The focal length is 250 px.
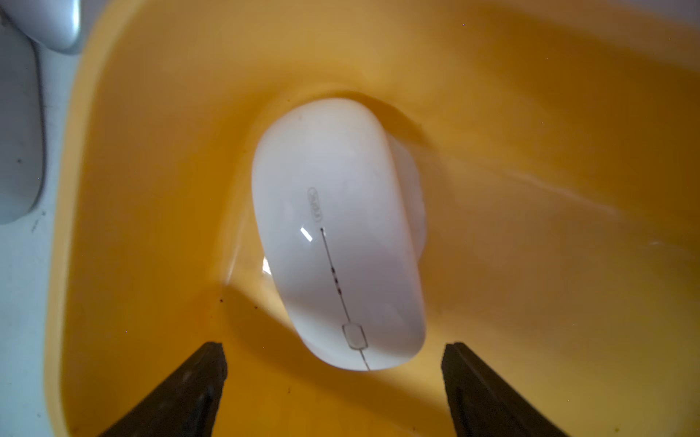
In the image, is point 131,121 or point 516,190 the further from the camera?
point 516,190

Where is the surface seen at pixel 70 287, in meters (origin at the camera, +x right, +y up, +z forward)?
(-0.086, -0.021, 0.079)

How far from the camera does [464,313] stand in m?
0.12

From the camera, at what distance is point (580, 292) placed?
0.11m

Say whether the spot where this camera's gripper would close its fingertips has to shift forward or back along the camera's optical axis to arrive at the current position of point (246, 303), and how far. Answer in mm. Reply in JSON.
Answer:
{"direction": "forward", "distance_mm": 44}

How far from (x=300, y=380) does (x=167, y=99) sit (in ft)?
0.46

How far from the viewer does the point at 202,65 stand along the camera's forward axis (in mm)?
69

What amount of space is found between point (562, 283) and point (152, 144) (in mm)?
173

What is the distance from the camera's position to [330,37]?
74 millimetres

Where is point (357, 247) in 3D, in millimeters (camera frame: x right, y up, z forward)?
(7, -10, 90)

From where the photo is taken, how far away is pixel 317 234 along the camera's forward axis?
92mm

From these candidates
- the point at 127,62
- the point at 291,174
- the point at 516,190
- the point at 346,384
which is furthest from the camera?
the point at 346,384

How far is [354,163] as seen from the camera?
85mm

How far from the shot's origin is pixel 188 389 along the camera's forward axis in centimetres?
7.3

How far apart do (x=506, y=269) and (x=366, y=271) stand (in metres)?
0.07

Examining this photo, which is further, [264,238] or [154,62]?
[264,238]

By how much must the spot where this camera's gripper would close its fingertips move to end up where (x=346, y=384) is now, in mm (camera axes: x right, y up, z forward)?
(4, -36, 42)

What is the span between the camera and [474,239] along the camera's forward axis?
0.12 metres

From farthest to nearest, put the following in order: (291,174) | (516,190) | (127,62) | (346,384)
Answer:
(346,384)
(516,190)
(291,174)
(127,62)

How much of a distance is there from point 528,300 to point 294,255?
11.3cm

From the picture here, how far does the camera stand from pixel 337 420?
0.14 metres

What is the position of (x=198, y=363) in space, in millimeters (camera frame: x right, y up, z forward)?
(-46, -45, 81)

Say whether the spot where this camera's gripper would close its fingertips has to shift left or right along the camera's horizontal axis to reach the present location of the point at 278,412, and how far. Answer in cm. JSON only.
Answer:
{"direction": "left", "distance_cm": 3.3}

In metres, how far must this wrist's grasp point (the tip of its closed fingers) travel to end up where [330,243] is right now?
0.04

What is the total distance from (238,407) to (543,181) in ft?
0.58

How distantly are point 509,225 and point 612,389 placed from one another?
92 mm
